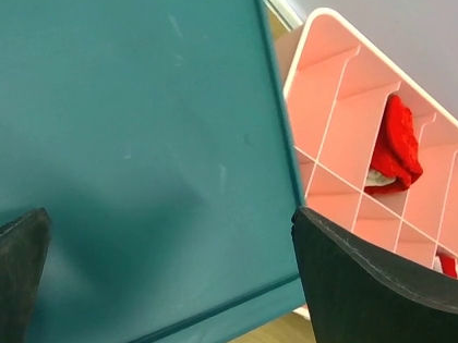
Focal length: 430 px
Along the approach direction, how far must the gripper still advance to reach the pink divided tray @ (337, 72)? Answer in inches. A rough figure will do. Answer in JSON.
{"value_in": 9}

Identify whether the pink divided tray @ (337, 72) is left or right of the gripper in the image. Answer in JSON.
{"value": "right"}

